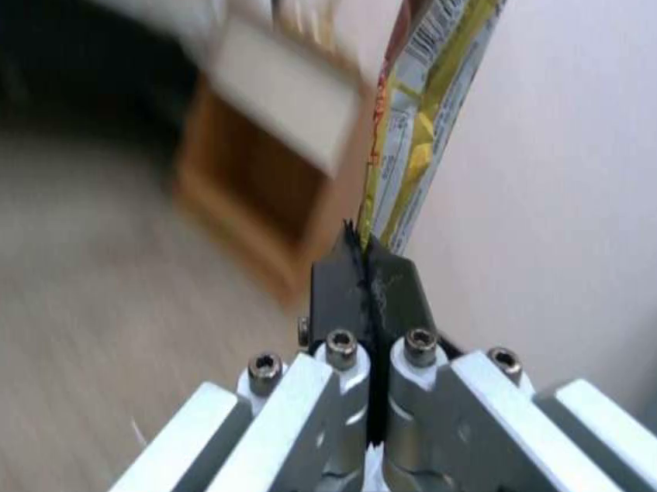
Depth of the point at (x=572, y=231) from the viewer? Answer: 100.9 cm
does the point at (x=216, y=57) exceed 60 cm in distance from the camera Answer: yes
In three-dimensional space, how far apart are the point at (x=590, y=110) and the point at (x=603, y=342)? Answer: 45.8 cm
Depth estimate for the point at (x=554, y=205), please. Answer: 102.1 cm
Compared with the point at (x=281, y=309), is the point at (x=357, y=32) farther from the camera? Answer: yes
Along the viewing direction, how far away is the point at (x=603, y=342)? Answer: 99.8 cm
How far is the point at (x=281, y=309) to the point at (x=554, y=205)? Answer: 75.7 cm
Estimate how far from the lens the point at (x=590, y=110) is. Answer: 97.8 cm
